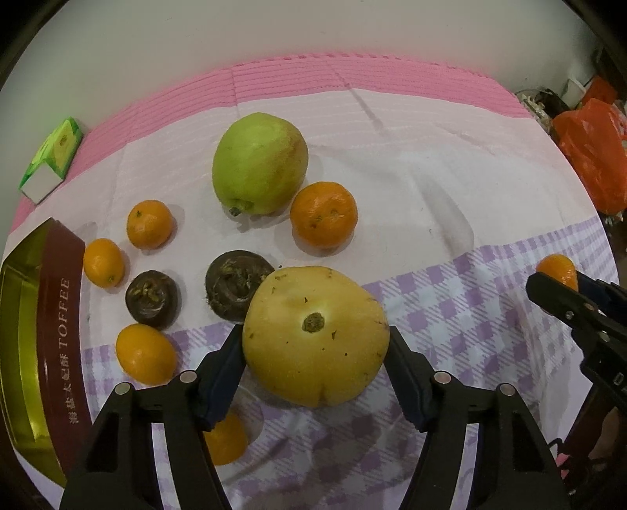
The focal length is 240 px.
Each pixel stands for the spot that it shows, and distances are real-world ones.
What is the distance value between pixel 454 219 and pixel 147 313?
8.78 inches

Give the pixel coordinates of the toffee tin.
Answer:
[43, 322]

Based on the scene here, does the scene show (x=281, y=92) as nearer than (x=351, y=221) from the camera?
No

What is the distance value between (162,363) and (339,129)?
24.0 centimetres

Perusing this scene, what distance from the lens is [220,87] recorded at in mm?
249

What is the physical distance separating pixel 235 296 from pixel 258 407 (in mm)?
66

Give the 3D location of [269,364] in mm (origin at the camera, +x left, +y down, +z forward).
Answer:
(18, 39, 88)

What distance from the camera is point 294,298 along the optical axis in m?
0.099

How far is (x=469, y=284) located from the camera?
0.148 metres

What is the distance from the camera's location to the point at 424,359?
0.274 feet

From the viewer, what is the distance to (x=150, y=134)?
214 mm

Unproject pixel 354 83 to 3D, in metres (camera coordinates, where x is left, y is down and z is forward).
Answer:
(-0.054, -0.244, 0.254)

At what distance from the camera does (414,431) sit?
114 millimetres

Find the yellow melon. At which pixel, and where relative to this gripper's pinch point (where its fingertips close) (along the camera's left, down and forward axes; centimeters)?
(316,336), offset (-0.1, -0.8, -4.1)

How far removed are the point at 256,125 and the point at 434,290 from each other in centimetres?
15.5

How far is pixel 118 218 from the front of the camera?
16.6 centimetres

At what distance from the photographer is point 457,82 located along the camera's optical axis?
296 millimetres

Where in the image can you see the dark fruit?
[237, 285]

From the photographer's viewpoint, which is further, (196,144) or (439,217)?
(196,144)

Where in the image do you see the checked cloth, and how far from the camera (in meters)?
(451, 314), 0.143 meters

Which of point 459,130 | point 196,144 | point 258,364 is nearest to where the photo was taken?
point 258,364
